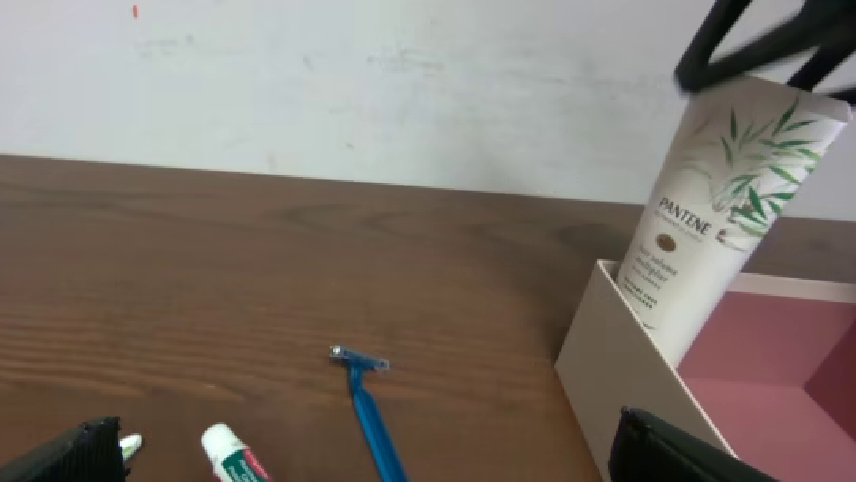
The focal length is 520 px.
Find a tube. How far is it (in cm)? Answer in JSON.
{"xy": [758, 128], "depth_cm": 23.0}
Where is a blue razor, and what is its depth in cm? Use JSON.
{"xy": [359, 362], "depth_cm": 35.0}
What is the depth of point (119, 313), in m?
0.375
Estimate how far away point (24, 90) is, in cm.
55.6
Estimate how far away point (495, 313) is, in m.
0.419
